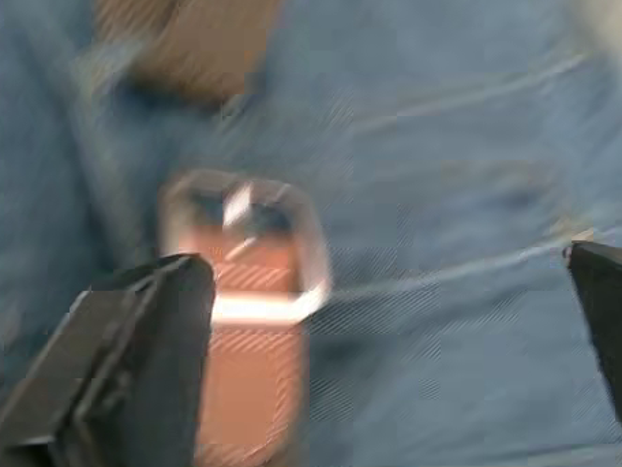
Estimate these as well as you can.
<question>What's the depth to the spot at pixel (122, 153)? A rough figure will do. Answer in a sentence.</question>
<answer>The depth is 16 cm.</answer>
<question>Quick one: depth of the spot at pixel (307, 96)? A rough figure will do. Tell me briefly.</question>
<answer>Roughly 20 cm from the viewpoint.</answer>
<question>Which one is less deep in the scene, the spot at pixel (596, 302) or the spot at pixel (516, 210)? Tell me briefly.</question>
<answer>the spot at pixel (596, 302)</answer>
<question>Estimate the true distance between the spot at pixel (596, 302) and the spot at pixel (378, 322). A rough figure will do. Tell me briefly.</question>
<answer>Close to 9 cm.</answer>
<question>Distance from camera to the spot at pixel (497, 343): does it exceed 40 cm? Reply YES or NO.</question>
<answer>NO</answer>
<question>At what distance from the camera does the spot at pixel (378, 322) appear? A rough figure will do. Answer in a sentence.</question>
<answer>I'd say 17 cm.</answer>
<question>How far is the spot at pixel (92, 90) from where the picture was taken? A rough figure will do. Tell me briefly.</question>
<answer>Approximately 17 cm.</answer>
